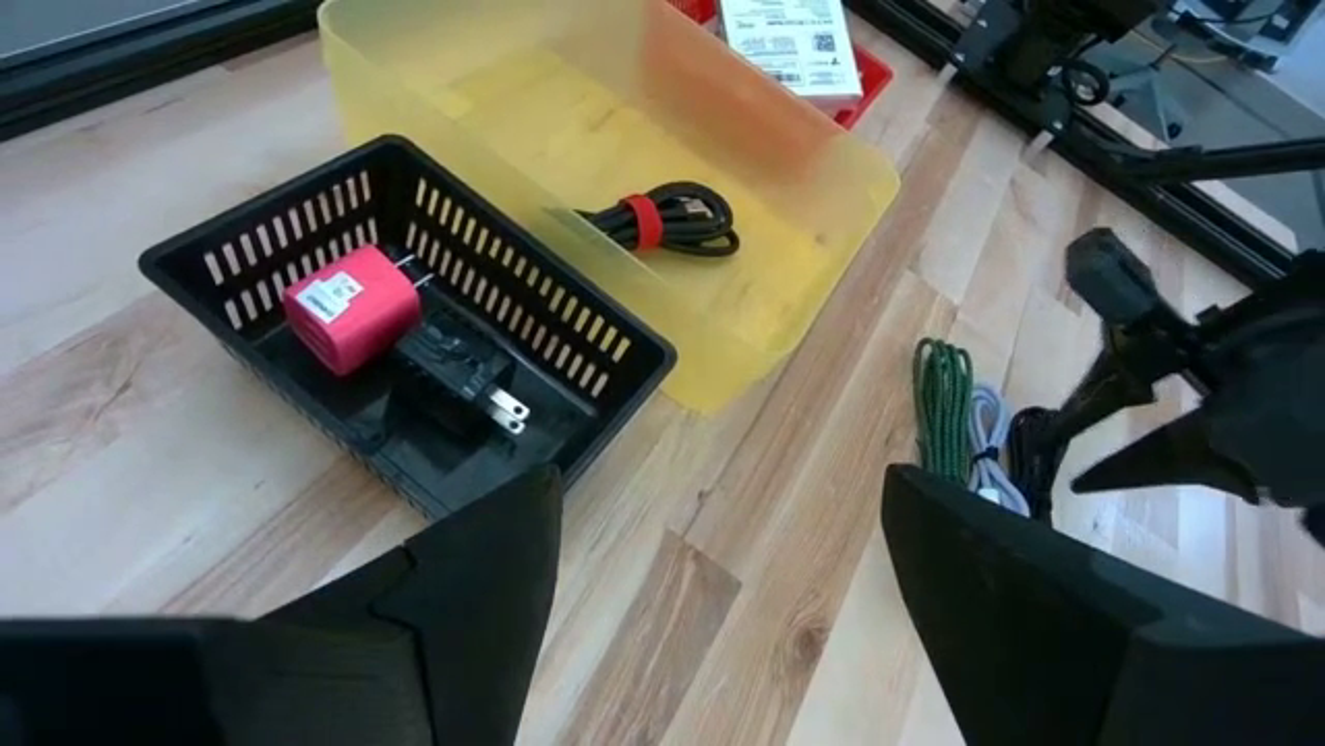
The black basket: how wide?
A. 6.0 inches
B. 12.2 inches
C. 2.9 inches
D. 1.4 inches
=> A. 6.0 inches
